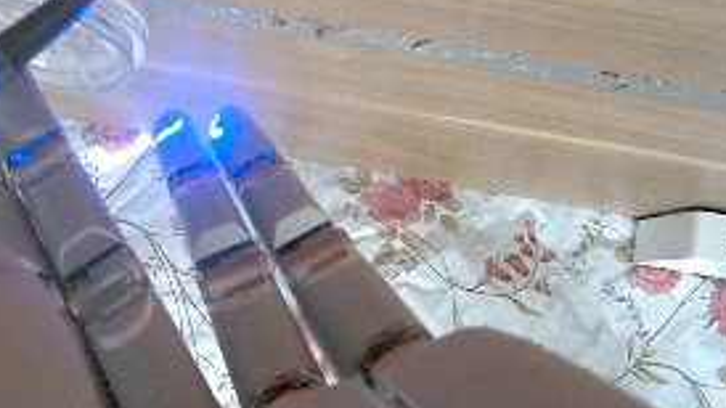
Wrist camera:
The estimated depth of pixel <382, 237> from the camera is 63.0 centimeters.
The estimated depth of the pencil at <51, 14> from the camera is 12.8 centimeters.
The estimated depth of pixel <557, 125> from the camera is 50.0 centimeters.
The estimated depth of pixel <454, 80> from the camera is 43.5 centimeters.
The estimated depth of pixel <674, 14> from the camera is 35.2 centimeters.
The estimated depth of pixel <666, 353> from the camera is 72.3 centimeters.
